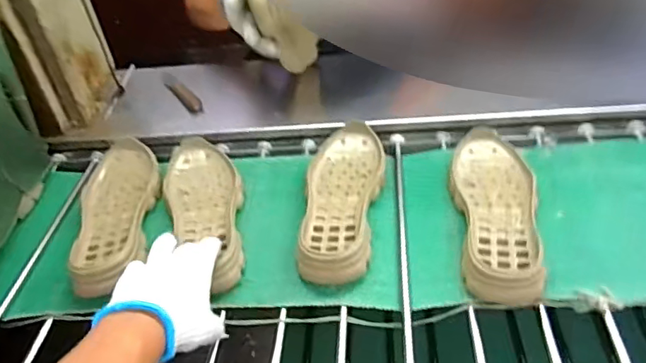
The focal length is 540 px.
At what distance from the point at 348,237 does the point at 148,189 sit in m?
0.297

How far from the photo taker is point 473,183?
2.333 feet

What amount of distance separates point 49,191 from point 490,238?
0.672 metres

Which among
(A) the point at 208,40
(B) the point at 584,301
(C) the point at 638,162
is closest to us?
(B) the point at 584,301

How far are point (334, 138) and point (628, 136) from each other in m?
0.425

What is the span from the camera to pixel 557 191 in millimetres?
700

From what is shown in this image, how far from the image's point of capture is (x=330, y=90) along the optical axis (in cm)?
97.5

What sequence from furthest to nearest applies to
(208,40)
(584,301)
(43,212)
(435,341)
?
1. (208,40)
2. (435,341)
3. (43,212)
4. (584,301)

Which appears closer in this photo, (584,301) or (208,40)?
(584,301)

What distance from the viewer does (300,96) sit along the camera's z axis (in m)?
0.961

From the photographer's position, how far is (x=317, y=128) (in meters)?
0.809

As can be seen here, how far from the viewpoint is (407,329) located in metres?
0.572

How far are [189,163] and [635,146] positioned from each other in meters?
0.639

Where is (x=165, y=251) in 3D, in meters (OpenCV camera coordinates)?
(-0.170, 0.076, 0.579)

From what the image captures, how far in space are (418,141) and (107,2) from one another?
183.4 cm

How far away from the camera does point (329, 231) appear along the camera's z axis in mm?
666

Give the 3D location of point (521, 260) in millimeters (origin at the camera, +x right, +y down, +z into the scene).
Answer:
(221, 88, 599)

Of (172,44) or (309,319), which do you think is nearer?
(309,319)

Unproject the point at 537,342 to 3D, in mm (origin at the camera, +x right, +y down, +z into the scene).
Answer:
(340, 255, 852)

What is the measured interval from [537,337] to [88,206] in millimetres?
709

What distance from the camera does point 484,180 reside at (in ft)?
2.341

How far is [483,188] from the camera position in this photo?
27.73 inches
